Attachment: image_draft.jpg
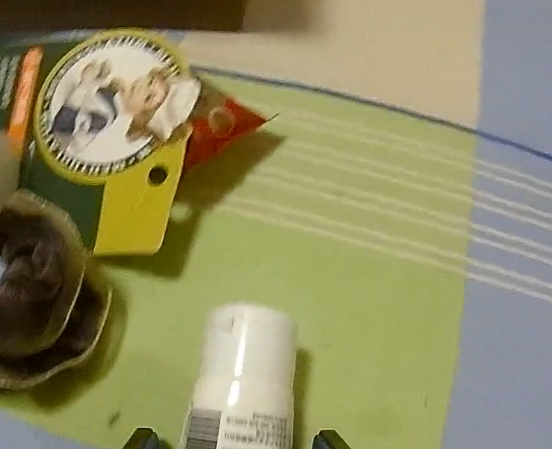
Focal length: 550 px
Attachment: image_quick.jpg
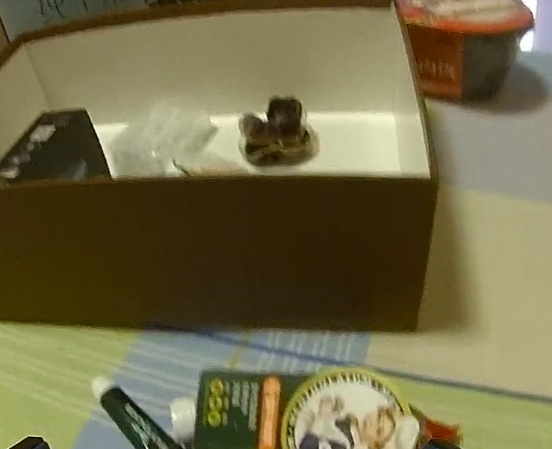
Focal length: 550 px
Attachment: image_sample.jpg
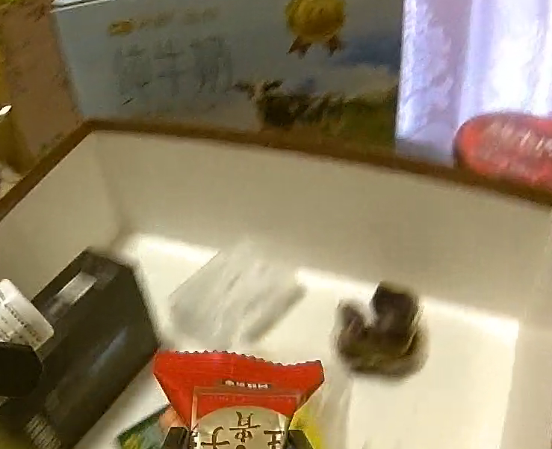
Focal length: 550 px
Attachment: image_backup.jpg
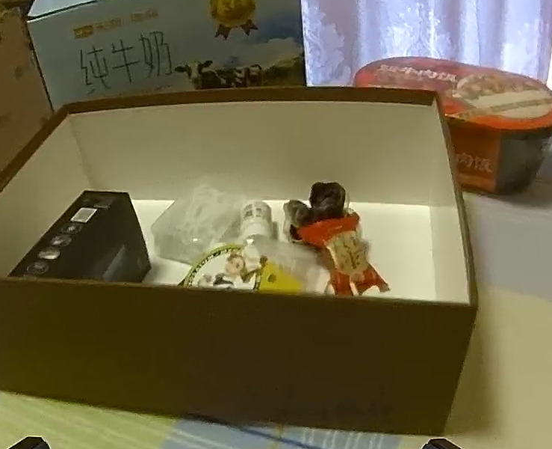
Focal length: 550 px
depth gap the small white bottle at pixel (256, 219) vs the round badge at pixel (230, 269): 6.3 cm
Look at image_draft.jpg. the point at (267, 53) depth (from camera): 25.6 cm
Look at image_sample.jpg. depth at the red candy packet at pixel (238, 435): 12.1 cm
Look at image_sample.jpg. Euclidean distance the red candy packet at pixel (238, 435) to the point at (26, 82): 111.4 cm
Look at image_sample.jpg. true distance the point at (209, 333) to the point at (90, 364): 8.4 cm
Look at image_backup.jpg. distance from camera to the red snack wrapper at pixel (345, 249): 41.4 cm
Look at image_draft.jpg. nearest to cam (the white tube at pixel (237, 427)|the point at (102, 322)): The white tube at pixel (237, 427)
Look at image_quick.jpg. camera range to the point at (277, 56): 46.0 cm
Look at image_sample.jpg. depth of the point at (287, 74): 43.5 cm
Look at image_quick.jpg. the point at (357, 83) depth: 46.8 cm
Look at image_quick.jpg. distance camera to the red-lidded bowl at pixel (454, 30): 42.8 cm
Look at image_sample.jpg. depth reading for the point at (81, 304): 30.1 cm
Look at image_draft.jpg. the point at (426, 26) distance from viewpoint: 27.8 cm
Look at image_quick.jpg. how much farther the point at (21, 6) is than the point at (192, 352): 15.1 cm
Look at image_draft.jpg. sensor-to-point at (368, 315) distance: 18.5 cm
